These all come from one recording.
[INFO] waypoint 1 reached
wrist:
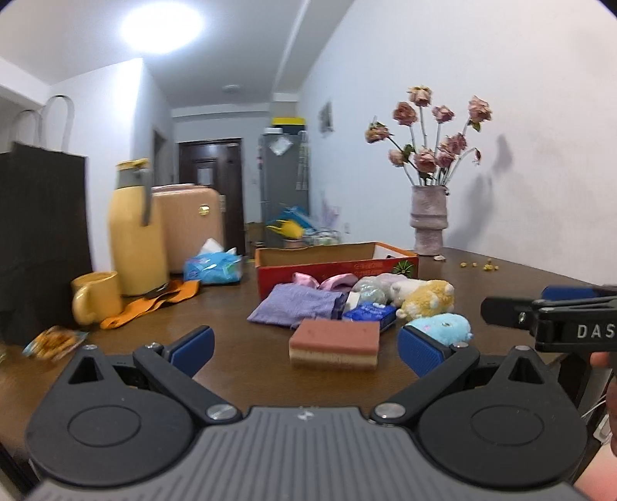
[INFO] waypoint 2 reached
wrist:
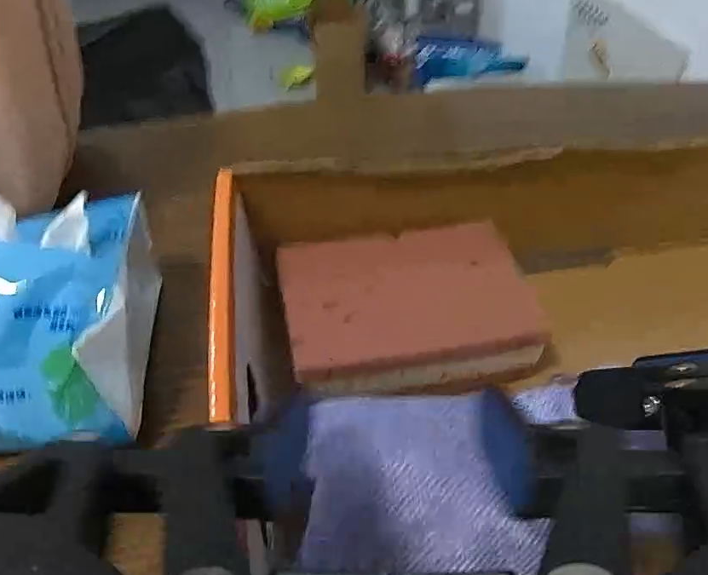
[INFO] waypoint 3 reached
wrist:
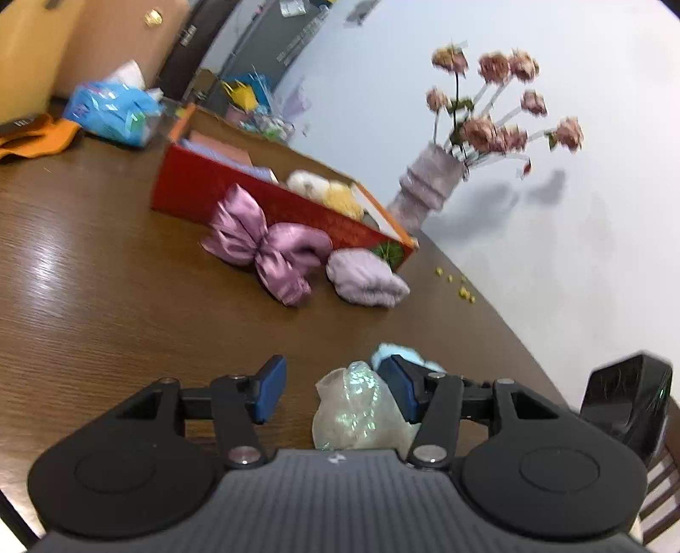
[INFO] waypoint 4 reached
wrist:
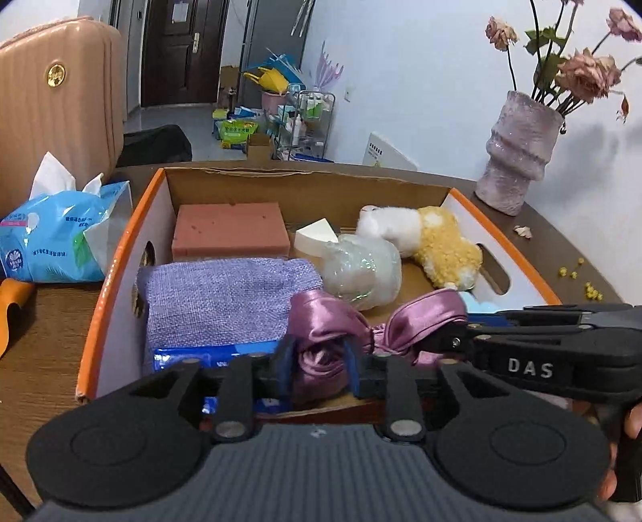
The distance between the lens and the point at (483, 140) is 766 millimetres.
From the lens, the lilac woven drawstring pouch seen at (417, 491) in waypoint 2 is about 179 millimetres away.
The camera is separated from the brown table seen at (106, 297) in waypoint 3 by 167 millimetres.
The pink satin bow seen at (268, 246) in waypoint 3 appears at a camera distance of 266 millimetres.
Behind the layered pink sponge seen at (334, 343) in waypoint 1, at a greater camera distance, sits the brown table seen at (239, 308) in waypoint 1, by 200 millimetres.
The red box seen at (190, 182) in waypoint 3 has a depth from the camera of 261 millimetres.
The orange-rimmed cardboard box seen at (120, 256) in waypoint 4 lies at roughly 149 millimetres from the camera.
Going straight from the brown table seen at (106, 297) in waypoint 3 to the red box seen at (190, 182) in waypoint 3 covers 140 millimetres.
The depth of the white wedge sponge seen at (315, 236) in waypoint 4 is 285 millimetres.
